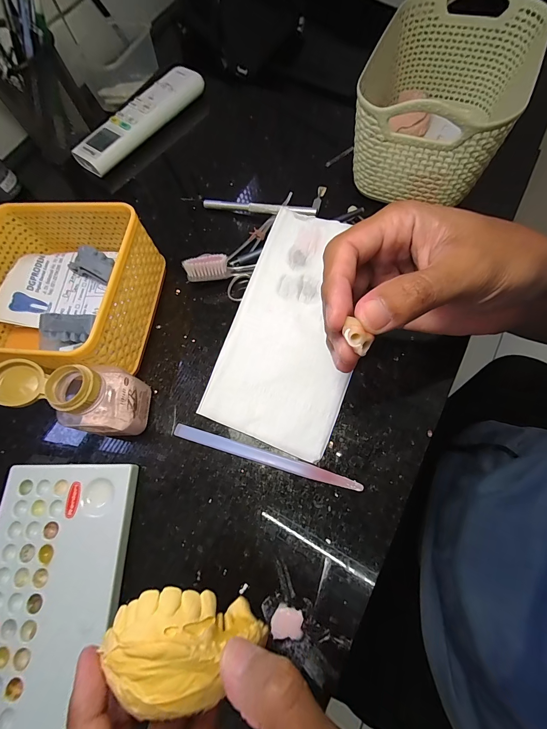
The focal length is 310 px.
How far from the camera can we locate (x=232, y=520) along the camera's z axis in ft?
0.697

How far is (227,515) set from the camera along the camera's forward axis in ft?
0.701

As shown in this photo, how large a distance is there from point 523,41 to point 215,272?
0.327m

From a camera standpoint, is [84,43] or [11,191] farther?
[84,43]

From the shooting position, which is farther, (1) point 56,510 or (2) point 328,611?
(1) point 56,510

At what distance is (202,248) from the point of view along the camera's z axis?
301 mm

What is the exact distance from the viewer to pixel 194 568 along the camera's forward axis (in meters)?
0.204

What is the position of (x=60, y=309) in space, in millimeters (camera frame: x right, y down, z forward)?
(-187, -48, 272)

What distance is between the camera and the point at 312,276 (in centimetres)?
25.6

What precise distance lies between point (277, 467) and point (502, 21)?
41.6 cm

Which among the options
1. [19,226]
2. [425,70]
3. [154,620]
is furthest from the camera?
[425,70]

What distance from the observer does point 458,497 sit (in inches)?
13.86

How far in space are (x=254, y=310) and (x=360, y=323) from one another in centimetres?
13.7

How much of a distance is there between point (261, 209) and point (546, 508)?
381 millimetres

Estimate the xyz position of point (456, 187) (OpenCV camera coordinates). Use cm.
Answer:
(14.8, -14.3, 25.2)

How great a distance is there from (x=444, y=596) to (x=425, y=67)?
0.543m

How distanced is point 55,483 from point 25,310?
0.479ft

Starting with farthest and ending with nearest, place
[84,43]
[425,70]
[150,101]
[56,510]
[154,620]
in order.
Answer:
[84,43]
[150,101]
[425,70]
[56,510]
[154,620]

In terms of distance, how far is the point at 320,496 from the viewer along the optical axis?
0.697 feet

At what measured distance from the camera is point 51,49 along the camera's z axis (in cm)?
33.4

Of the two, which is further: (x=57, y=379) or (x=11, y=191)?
(x=11, y=191)

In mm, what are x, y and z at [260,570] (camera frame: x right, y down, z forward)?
(-9, 133, 201)

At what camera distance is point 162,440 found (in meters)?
0.236
